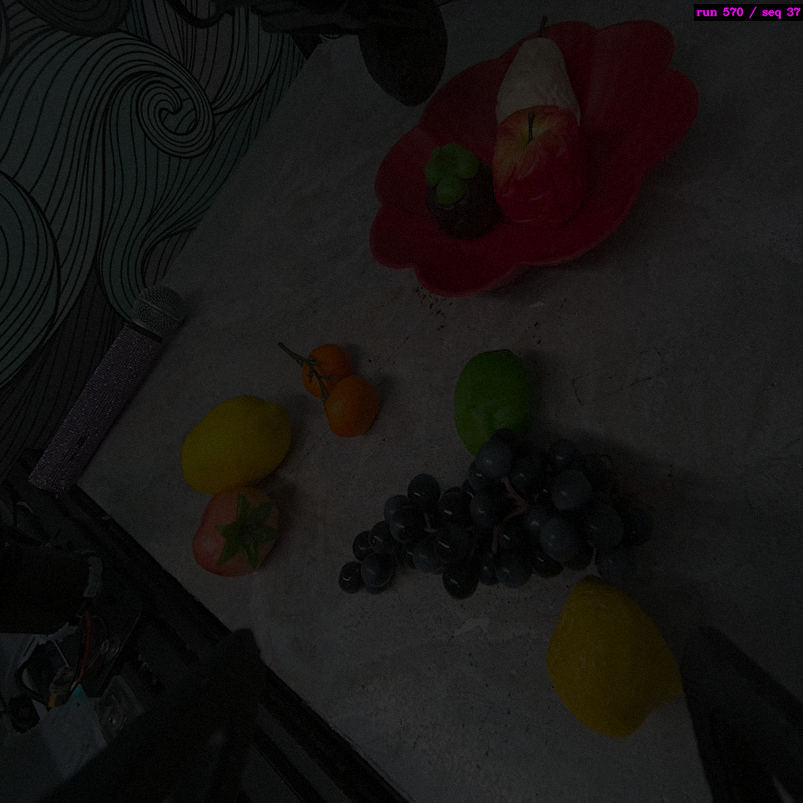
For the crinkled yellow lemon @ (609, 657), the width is 0.05 meters.
